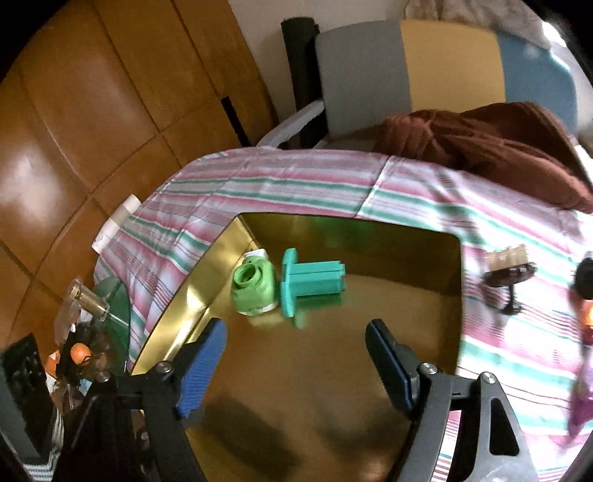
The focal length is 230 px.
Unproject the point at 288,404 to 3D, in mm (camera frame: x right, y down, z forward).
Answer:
(-5, 131, 176)

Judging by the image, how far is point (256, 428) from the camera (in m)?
0.167

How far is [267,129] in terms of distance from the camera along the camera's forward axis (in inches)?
47.95

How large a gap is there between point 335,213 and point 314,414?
24.9 cm

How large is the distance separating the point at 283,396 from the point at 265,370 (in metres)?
0.033

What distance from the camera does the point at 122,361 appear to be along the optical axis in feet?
0.859

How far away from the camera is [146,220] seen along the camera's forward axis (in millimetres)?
549

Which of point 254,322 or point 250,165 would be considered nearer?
point 254,322

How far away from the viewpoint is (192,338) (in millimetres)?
248

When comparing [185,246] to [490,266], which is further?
[185,246]

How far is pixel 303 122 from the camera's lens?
29.06 inches

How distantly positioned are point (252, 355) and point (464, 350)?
207 mm

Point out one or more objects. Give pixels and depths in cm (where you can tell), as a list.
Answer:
- gold tray [407,241]: 20.6 cm
- teal flanged block [311,283]: 21.6 cm
- brown cloth [481,148]

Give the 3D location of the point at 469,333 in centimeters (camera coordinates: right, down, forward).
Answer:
(16.2, 6.9, 15.8)

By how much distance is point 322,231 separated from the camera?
255 millimetres

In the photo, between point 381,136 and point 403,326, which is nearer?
point 403,326

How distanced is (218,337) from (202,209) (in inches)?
16.04

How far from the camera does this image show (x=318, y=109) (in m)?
0.795
